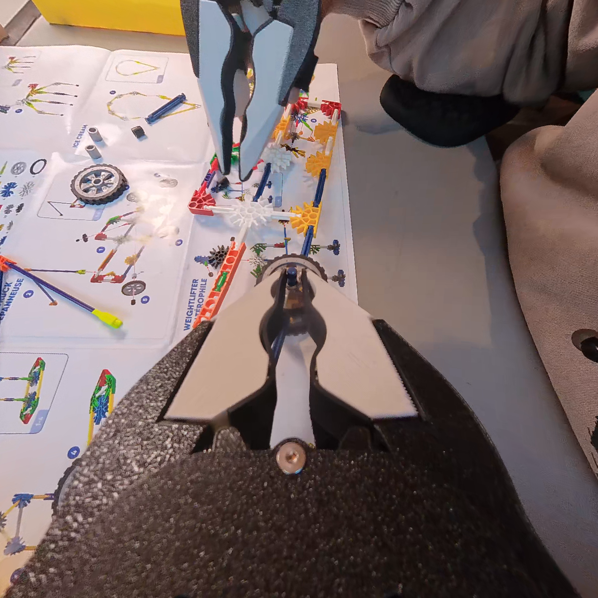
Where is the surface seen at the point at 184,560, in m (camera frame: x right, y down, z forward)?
(-0.018, 0.041, 0.040)

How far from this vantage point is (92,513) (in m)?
0.047

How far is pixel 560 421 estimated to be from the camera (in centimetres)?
17.8

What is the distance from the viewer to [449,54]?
25.4 cm

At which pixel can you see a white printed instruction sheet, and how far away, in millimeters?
(97, 339), 185 millimeters

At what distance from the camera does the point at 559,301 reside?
7.19 inches

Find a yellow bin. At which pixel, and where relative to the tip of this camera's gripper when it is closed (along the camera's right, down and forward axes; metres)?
(113, 16), offset (-0.242, -0.354, 0.175)

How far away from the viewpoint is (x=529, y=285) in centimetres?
20.0

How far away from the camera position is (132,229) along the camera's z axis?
0.733ft

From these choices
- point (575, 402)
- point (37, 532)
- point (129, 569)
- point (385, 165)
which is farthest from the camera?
point (385, 165)

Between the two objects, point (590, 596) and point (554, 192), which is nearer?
point (590, 596)

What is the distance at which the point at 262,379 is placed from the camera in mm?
73

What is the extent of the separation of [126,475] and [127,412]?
1.6 centimetres

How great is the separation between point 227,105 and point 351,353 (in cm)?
21.1

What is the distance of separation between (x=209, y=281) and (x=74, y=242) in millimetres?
123

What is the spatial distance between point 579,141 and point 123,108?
1.398 feet

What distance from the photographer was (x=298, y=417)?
172 mm

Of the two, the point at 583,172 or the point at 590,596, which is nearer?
the point at 590,596

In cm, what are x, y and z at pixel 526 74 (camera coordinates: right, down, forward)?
(23.7, -23.4, 26.2)

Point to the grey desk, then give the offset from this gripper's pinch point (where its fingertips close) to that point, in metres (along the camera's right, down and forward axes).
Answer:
[420, 258], offset (0.110, -0.022, 0.073)
